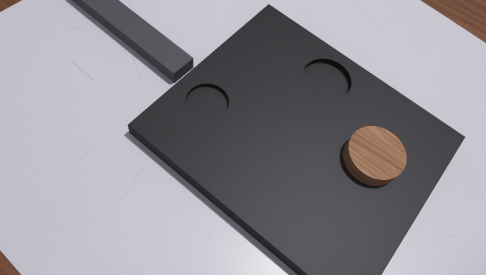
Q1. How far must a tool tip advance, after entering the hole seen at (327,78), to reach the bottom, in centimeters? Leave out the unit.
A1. 0.5

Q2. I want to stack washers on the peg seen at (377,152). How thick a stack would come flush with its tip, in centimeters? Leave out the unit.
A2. 1.0

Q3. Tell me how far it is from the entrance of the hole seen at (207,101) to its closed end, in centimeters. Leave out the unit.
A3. 0.3

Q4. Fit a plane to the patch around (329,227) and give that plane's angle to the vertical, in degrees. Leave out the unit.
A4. 90

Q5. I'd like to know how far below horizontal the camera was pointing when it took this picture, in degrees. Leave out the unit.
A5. 62

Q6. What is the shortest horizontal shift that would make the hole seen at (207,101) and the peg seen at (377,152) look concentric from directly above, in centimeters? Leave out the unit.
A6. 11.1

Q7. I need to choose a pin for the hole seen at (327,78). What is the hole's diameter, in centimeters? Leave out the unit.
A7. 3.5

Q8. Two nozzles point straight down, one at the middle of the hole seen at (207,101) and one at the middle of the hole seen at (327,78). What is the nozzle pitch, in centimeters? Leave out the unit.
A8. 8.6

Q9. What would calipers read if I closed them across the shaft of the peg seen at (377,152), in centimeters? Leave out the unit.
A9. 3.7

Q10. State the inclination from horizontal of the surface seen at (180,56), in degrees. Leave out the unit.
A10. 0

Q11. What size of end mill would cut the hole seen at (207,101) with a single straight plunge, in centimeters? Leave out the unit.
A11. 2.8

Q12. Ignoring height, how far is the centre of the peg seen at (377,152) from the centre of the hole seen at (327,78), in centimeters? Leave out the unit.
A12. 6.5

